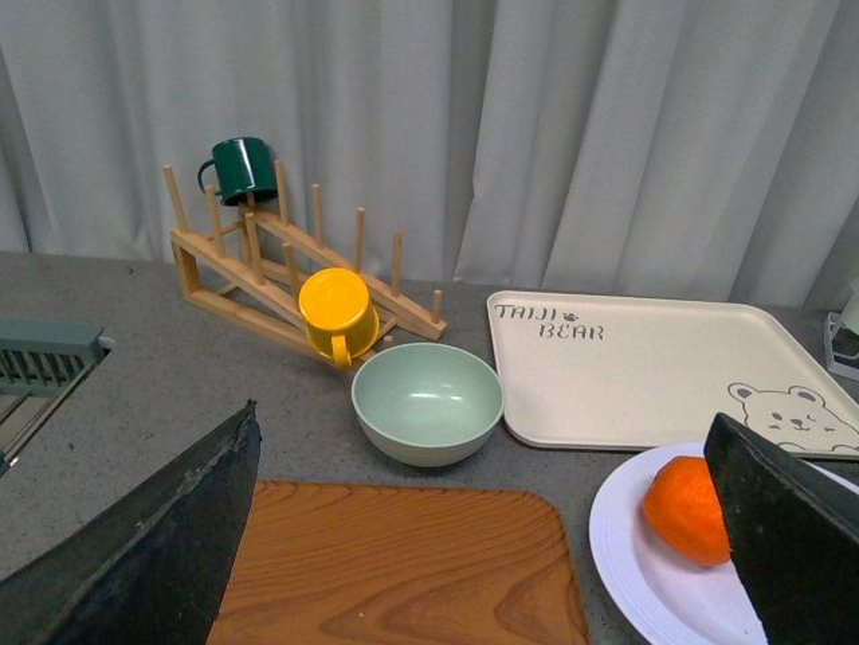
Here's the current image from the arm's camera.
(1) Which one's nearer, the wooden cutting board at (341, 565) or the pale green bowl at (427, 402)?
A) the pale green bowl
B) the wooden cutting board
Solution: B) the wooden cutting board
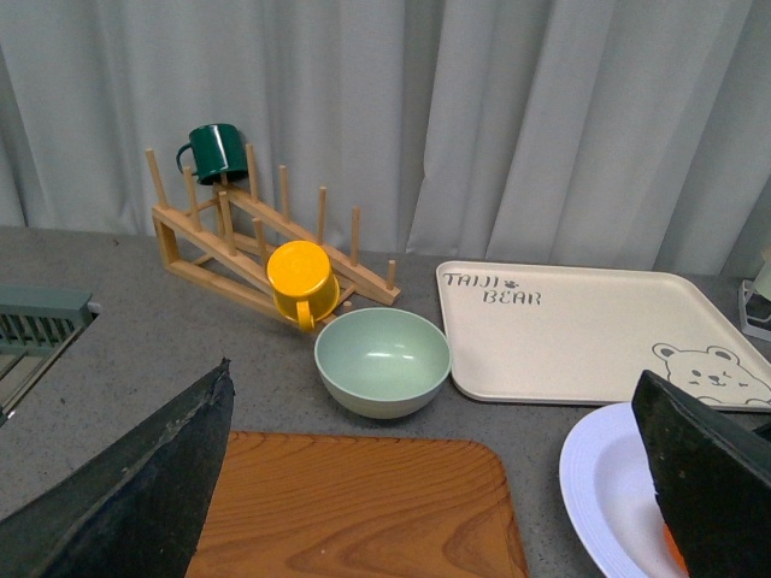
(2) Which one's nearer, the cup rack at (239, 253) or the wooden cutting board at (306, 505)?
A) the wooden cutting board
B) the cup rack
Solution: A) the wooden cutting board
